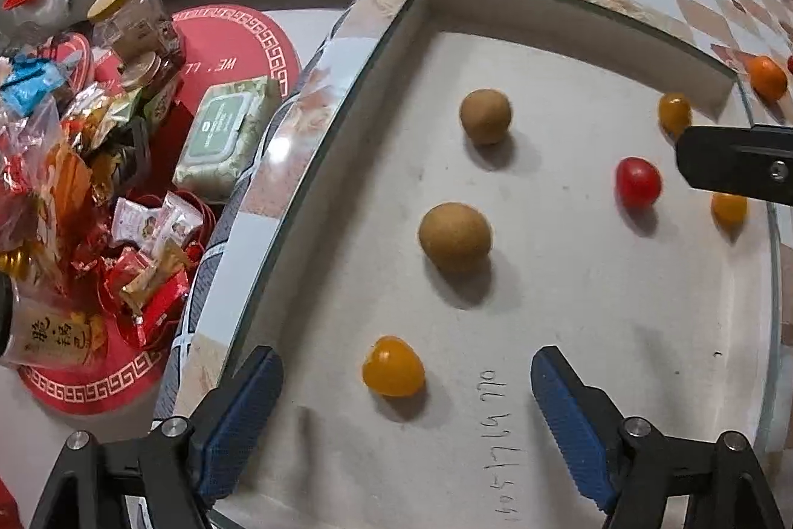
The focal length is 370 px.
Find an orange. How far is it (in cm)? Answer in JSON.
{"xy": [391, 370], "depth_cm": 12.0}
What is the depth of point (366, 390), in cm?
13.5
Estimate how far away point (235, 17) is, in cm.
52.7
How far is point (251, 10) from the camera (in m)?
0.53
